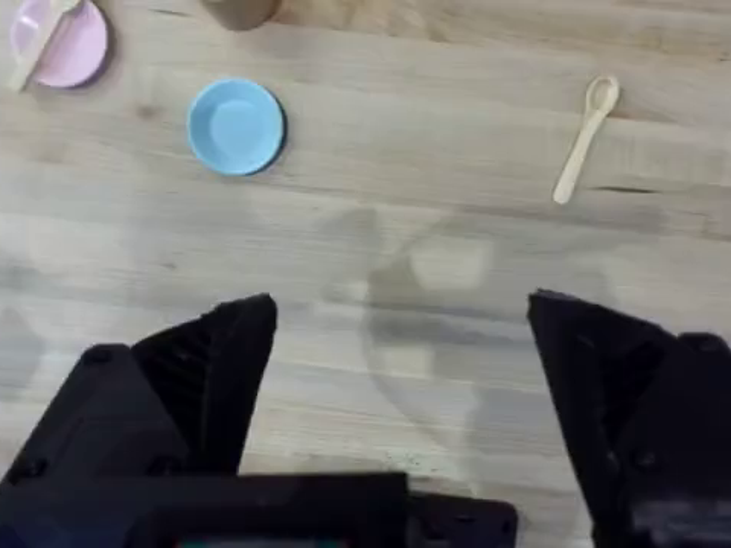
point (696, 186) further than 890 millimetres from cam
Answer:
No
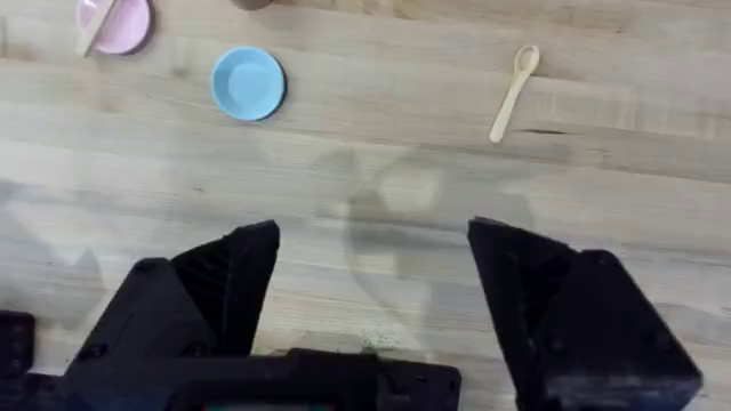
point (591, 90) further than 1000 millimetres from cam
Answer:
No
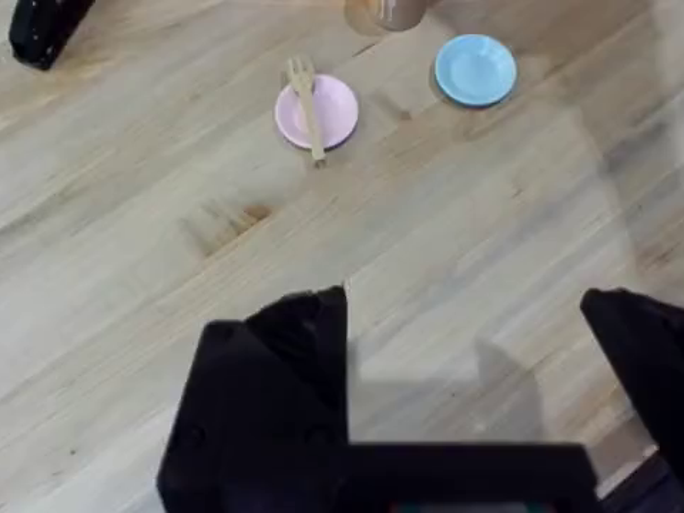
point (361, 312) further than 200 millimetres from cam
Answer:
Yes
